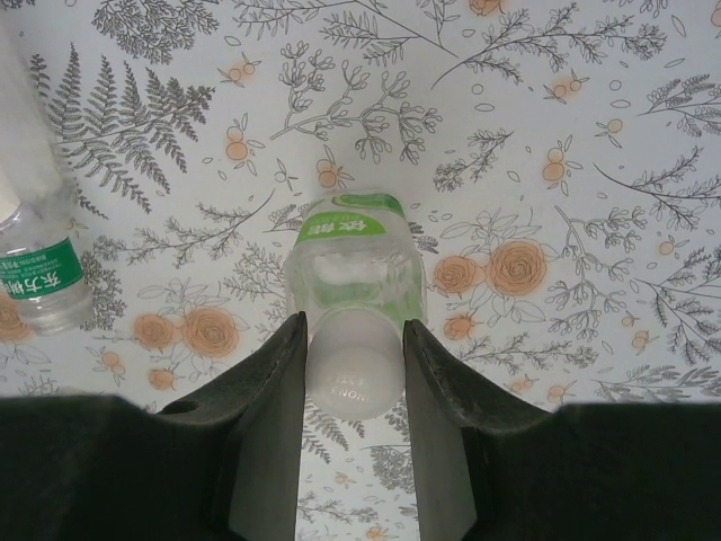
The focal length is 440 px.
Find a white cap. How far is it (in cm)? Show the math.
Pixel: (354, 366)
Endpoints: (355, 309), (355, 419)
Size in the image = 419 - 309 = 110 px
True size ≈ 3.4 cm
Distance from the camera = focal length * true size / size in the image = 440 * 3.4 / 110 = 13.6 cm
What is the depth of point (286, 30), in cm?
24.8
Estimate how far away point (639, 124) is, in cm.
26.2
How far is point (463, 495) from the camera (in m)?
0.064
